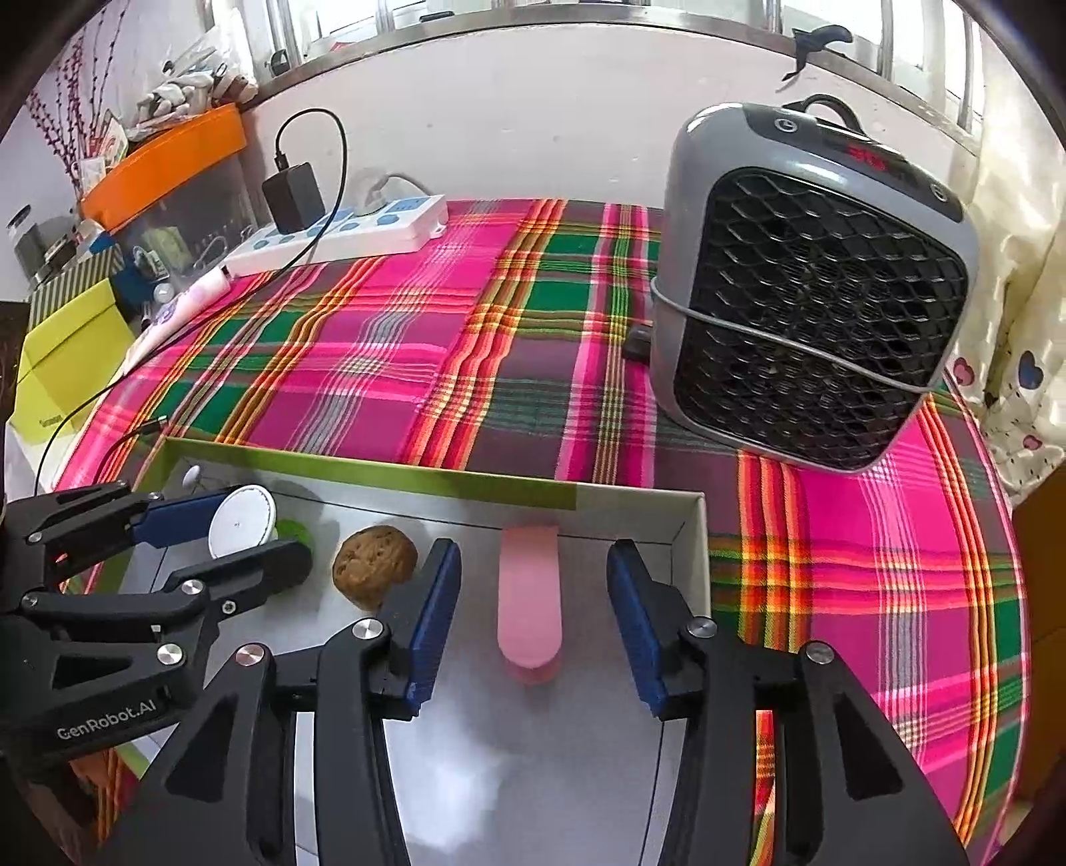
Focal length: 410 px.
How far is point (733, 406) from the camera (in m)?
0.14
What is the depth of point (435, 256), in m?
0.29
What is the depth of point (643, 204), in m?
0.38
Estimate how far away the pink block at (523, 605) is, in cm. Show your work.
Actual size ≈ 1.7 cm
Endpoints: (498, 605), (560, 605)
Apparent size = 560 - 498 = 62 px
Distance from the camera = focal length × actual size / apparent size = 410 × 1.7 / 62 = 11.2 cm
